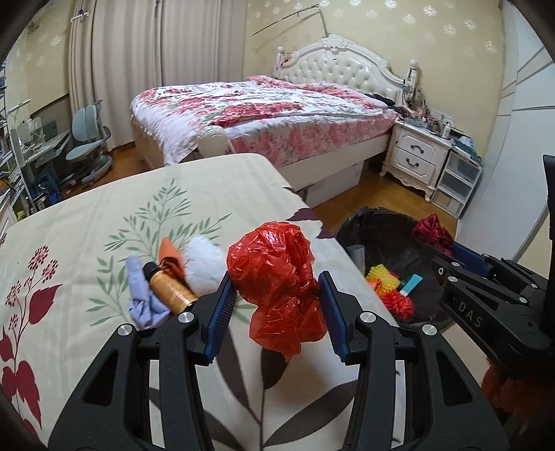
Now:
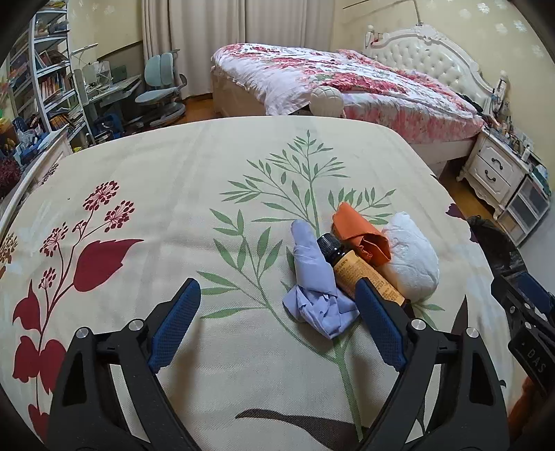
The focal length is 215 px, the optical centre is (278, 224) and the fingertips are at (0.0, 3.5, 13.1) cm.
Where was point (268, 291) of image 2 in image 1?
[123, 304]
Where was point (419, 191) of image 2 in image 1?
[259, 207]
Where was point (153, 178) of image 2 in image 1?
[67, 240]
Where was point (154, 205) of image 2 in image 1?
[68, 260]
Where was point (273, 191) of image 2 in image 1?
[133, 237]
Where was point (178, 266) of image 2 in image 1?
[80, 297]
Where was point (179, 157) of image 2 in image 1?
[84, 220]
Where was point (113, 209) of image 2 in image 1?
[46, 267]
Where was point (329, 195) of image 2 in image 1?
[170, 232]
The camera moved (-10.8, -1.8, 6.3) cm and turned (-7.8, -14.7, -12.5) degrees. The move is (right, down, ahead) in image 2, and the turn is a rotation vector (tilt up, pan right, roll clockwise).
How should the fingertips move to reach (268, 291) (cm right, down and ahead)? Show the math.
In image 1: (123, 304)
Lens distortion: too large to triangulate
Depth ≈ 13.1 cm
Right of the camera = (x − centre x) × depth ÷ focal length = (268 − 278) × 13.1 ÷ 215 = -0.6 cm
Down from the camera = (y − centre y) × depth ÷ focal length = (291 − 224) × 13.1 ÷ 215 = 4.1 cm
From the fingertips = (right, down, depth) − fingertips = (-0.6, 4.1, 13.1) − (0.0, 3.5, 13.1) = (-0.6, 0.6, 0.0) cm
Would the fingertips close on that exact spot? yes
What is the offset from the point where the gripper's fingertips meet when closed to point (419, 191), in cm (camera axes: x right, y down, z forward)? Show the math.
In image 1: (259, 207)
Lens distortion: too large to triangulate
Depth ≈ 20.8 cm
Right of the camera ≈ 16.3 cm
Down from the camera ≈ -3.8 cm
From the fingertips = (right, down, depth) − fingertips = (16.3, -3.8, 20.8) − (0.0, 3.5, 13.1) = (16.3, -7.3, 7.7) cm
Would the fingertips close on that exact spot? no
